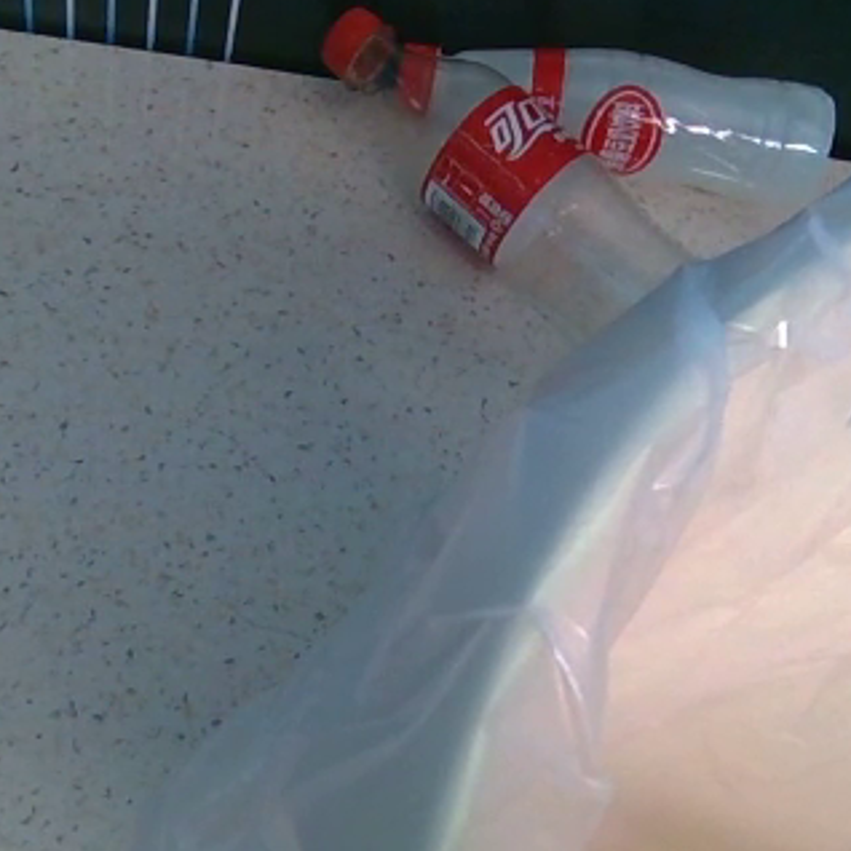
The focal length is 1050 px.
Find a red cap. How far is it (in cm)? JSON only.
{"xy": [354, 28], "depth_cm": 46.5}
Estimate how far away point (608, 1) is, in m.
0.481
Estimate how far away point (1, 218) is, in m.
0.436
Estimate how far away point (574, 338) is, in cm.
48.0
